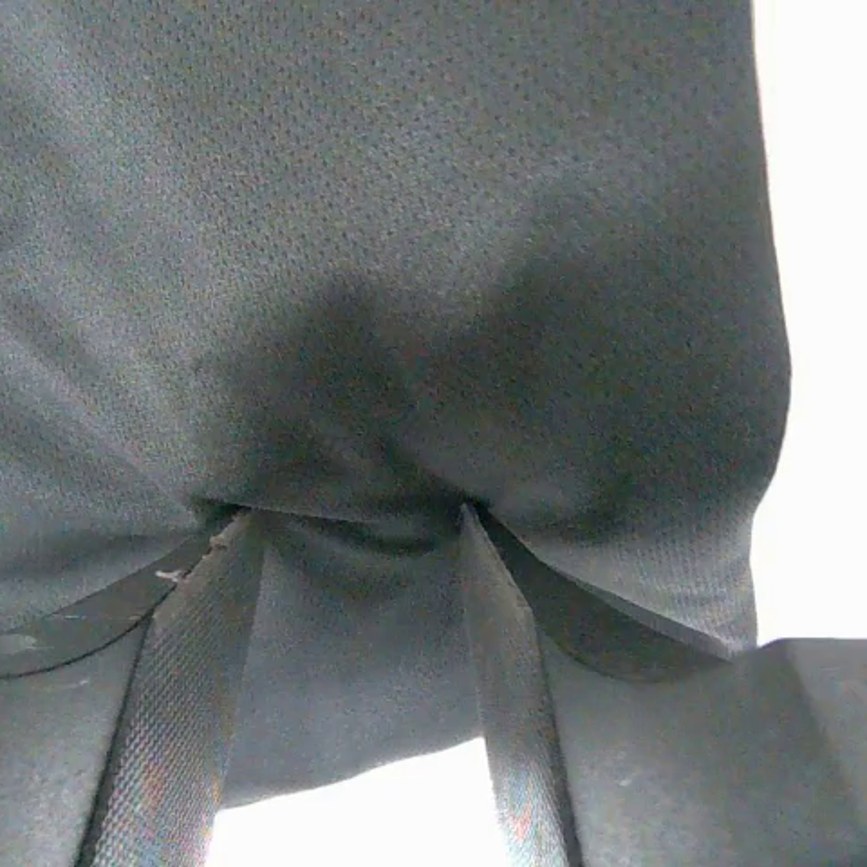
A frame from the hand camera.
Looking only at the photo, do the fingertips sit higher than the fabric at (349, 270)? no
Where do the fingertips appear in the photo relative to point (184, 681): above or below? above
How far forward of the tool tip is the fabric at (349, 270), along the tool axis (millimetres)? 14
